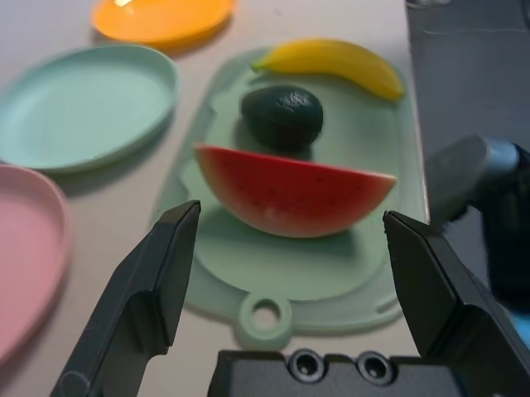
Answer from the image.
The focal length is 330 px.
Estimate the offset from the camera to the dark green avocado in meters, expressed along x right, y down, z forward.
(0.014, -0.069, 0.267)
Determine the vector, in meters, from the camera's origin to the watermelon, with components along x right, y down, z forward.
(0.015, -0.001, 0.211)
